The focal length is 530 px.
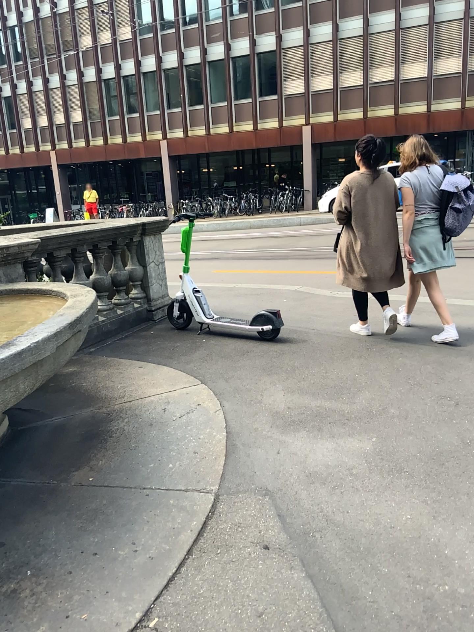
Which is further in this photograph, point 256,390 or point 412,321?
point 412,321

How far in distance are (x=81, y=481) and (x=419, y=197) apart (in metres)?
3.31

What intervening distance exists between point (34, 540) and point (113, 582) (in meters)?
0.46

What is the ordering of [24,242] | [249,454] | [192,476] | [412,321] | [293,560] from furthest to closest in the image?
[412,321], [24,242], [249,454], [192,476], [293,560]

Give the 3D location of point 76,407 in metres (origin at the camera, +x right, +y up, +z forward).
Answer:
(-1.04, -0.64, 3.42)

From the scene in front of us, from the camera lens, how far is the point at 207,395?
11.6 feet

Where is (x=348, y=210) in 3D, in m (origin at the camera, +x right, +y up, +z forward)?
(0.91, 0.81, 4.29)

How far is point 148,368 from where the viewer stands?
13.4 feet

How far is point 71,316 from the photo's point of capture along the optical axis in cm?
265

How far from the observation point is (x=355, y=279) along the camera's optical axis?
4453 mm

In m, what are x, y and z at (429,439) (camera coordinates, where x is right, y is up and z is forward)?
(1.01, -0.68, 2.75)

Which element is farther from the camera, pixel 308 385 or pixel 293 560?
pixel 308 385

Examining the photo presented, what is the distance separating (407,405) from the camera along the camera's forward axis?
3166 mm

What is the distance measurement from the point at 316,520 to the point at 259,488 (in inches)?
13.2

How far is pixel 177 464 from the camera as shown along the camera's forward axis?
2689 mm

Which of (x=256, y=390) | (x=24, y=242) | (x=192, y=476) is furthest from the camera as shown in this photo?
(x=24, y=242)

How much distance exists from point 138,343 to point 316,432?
2208 millimetres

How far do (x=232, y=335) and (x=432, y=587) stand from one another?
10.1ft

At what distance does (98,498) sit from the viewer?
2428 mm

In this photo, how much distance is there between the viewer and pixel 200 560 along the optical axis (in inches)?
79.4

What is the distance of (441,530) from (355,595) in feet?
1.65

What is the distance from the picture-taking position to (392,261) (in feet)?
14.3
